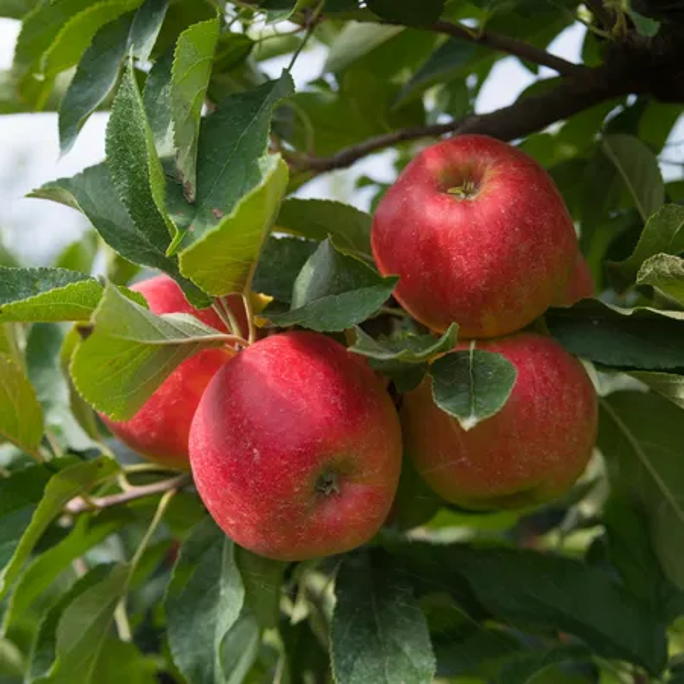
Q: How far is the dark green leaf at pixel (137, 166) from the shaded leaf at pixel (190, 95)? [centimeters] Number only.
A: 3.2
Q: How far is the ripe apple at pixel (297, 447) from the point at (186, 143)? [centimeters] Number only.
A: 10.9
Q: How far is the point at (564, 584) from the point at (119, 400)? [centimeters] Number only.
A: 25.4
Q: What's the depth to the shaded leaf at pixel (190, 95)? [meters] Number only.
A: 0.501
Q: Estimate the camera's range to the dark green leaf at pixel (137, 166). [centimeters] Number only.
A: 51.3
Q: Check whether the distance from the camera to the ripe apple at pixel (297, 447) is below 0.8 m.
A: yep
